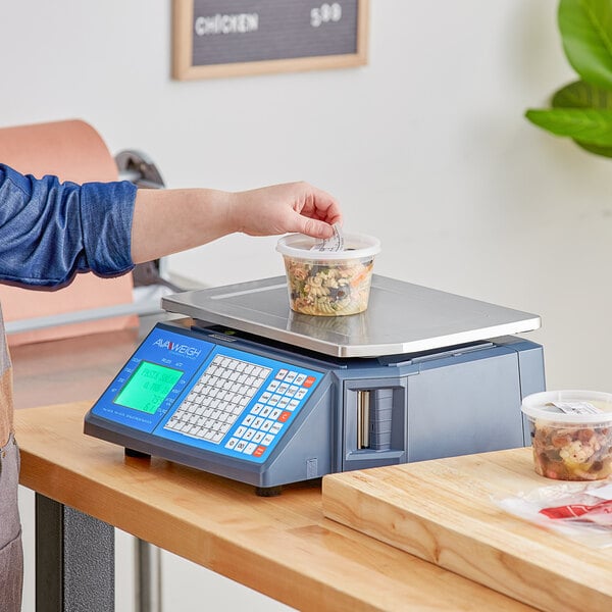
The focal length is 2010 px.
the lid on container at (349, 252) depth = 224 centimetres
distance from camera to the plastic food container at (328, 274) = 224 centimetres
distance from camera to pixel (308, 210) = 232 centimetres
camera-to-scale keypad at (241, 406) distance = 217 centimetres
closest between pixel (65, 379) and pixel (237, 308) = pixel (237, 308)
camera-to-digital scale at (321, 385) distance = 213 centimetres
